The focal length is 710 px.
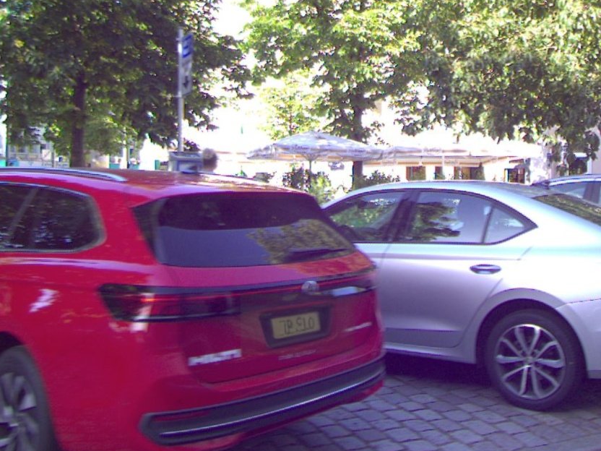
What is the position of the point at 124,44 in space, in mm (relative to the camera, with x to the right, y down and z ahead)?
(-3441, -3439, 14114)

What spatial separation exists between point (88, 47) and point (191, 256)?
36.2 ft

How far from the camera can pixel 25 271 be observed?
10.9ft

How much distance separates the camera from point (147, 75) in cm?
1286

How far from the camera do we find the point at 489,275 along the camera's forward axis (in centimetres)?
472

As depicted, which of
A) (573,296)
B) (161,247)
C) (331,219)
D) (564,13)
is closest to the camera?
(161,247)

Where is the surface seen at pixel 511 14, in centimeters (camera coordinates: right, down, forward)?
(313, -301, 1019)

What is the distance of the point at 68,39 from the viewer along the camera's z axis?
12.1 meters

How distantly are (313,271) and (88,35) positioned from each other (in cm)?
1095

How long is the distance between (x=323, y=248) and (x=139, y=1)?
1041cm

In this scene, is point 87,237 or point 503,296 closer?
point 87,237

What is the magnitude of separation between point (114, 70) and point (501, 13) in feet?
26.7

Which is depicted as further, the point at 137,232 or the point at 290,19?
the point at 290,19

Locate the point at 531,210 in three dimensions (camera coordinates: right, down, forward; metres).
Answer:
(1.57, -0.10, 4.75)

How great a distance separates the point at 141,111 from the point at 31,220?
31.6ft

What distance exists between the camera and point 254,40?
727 inches

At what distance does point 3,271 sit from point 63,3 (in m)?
9.48

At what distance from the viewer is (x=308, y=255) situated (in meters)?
3.46

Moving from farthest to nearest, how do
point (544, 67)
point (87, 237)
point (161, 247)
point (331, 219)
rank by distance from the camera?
point (544, 67)
point (331, 219)
point (87, 237)
point (161, 247)

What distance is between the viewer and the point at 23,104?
12.5 metres

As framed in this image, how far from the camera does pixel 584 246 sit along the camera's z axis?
444cm

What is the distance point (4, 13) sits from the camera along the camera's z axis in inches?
486

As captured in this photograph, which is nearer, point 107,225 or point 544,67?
point 107,225
